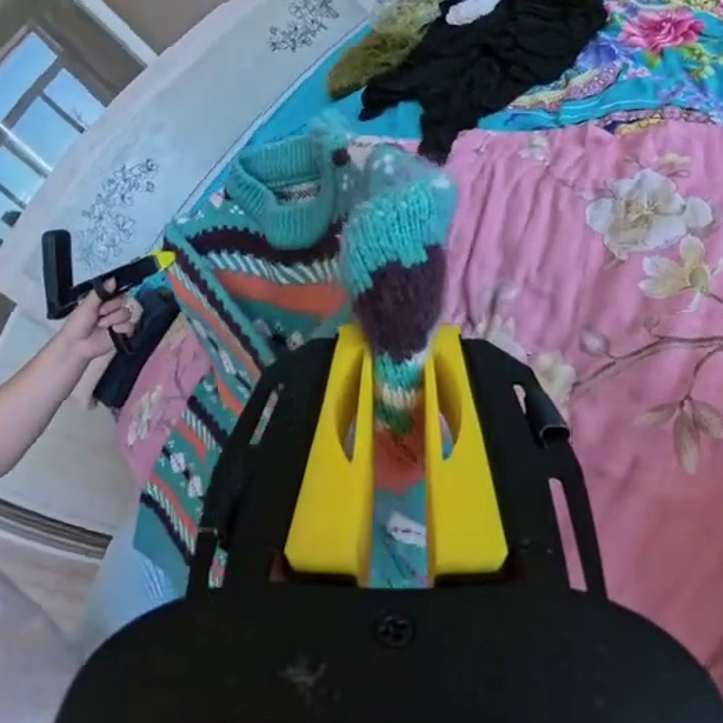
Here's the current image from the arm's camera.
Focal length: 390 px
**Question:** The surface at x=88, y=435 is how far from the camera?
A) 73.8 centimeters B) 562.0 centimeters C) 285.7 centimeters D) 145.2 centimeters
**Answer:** D

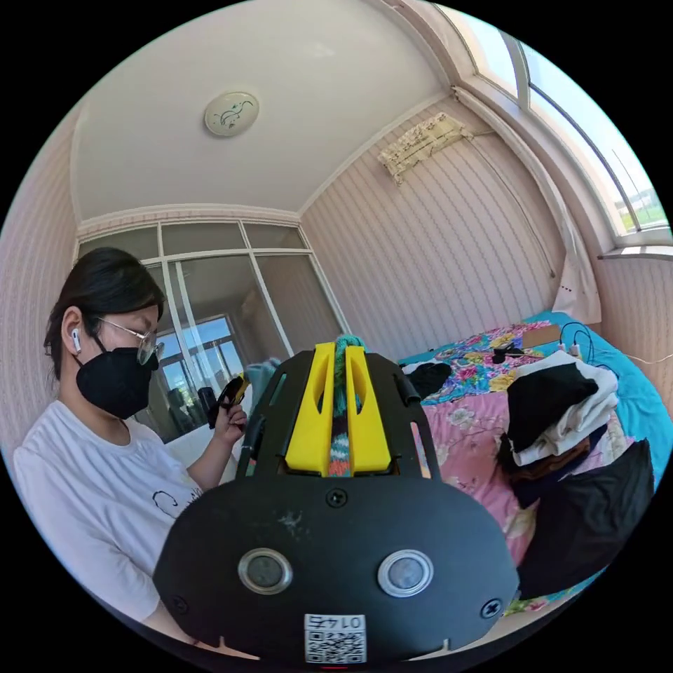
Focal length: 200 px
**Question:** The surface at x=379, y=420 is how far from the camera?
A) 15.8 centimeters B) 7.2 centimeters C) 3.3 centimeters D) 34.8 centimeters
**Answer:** B

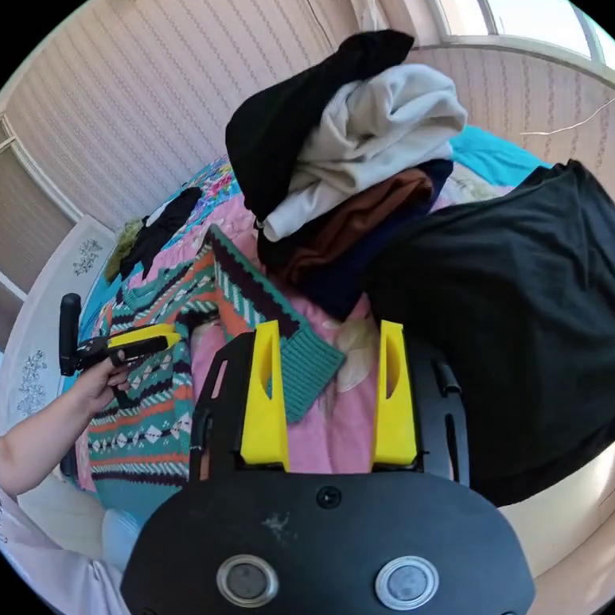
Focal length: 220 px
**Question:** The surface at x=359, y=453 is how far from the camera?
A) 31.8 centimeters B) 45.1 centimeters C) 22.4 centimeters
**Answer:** C

